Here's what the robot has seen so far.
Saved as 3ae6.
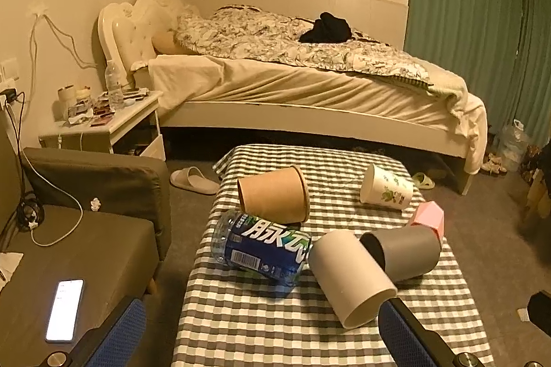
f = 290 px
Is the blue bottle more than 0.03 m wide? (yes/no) Yes.
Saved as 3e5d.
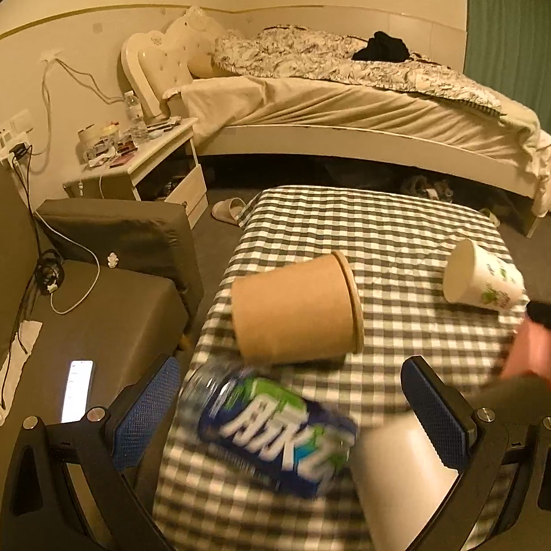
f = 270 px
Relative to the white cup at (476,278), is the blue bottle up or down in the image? Down.
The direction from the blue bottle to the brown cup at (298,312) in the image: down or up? Up.
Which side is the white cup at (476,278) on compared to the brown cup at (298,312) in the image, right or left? Right.
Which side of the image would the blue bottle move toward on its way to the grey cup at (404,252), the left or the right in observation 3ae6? Right.
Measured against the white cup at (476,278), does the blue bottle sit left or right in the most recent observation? Left.
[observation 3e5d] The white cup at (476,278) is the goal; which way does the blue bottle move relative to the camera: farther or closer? Farther.
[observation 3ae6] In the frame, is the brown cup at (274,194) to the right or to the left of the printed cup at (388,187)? Left.
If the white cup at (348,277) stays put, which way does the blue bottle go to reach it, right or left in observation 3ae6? Right.
